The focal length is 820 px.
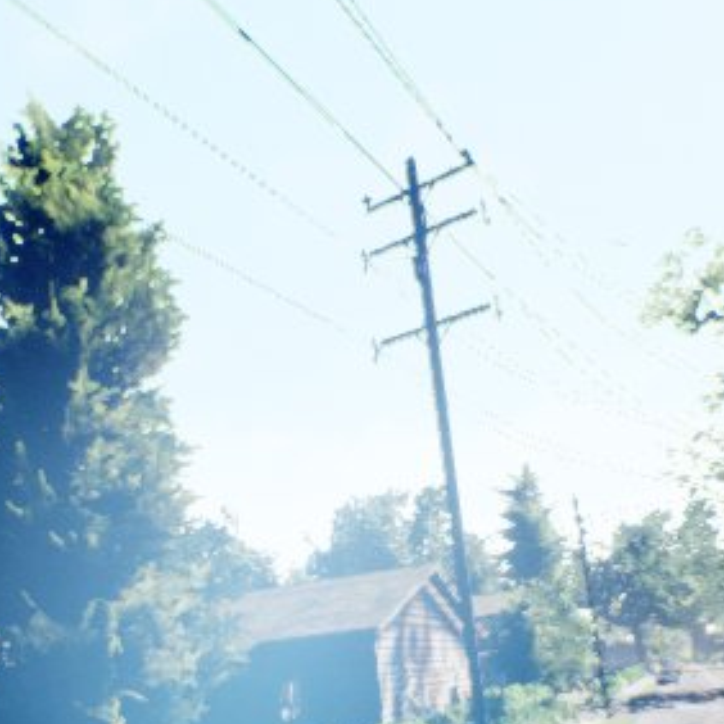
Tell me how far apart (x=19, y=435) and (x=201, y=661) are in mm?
7295

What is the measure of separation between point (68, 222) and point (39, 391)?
4881 mm

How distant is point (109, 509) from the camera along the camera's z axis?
69.6 feet

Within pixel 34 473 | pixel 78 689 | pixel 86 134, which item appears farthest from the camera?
pixel 86 134

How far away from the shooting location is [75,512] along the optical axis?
19.9 meters

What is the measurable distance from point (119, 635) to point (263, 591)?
964 centimetres

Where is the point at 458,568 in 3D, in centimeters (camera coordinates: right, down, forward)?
(151, 333, 1267)

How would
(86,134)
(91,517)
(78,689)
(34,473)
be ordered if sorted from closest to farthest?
1. (78,689)
2. (34,473)
3. (91,517)
4. (86,134)

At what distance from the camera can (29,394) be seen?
22.4 metres

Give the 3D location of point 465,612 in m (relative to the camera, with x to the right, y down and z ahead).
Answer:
(1.62, 3.96, 12.38)

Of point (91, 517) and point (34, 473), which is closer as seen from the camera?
point (34, 473)

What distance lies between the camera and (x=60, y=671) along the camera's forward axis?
57.4ft

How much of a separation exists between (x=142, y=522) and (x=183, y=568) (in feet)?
8.87

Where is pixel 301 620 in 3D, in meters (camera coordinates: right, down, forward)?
(-1.74, 7.43, 22.40)

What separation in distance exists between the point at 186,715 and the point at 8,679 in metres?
4.45

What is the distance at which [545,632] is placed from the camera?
3674cm

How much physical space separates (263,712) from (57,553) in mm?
7324

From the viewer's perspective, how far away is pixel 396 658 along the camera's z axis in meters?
22.5

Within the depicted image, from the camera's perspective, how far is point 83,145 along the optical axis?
2593 cm

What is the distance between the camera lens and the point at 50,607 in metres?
20.0

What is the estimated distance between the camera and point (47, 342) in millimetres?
21002

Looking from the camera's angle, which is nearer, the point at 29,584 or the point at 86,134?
the point at 29,584
